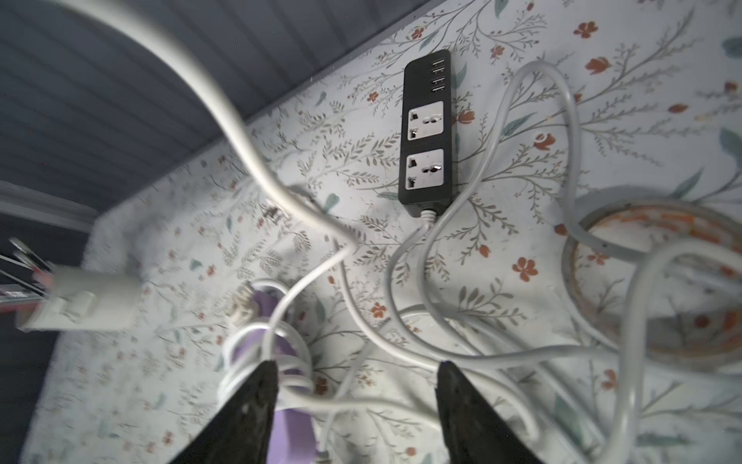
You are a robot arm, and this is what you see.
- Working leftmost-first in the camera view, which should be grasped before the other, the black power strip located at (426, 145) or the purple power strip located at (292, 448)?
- The purple power strip.
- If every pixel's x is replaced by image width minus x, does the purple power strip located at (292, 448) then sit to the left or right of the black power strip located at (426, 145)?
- Right.
